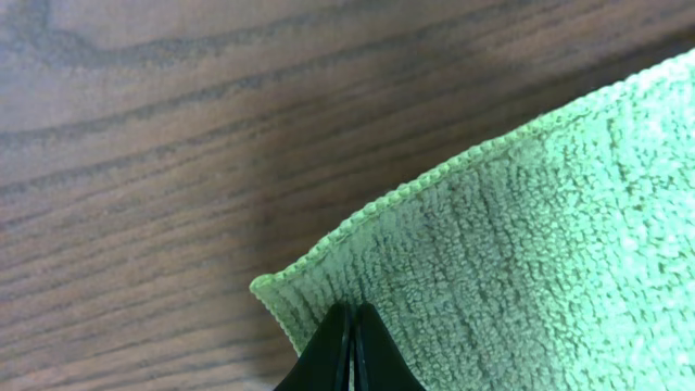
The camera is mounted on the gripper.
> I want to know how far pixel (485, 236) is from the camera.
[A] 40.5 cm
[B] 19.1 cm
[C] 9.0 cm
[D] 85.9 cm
[C]
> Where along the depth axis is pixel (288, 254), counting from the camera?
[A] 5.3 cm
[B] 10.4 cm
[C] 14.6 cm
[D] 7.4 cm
[B]
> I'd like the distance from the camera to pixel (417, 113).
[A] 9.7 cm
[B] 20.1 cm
[A]
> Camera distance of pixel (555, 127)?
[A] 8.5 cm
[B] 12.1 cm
[A]
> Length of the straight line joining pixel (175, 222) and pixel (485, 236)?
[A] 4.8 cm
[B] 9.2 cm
[B]
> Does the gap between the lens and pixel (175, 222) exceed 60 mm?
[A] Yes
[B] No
[A]
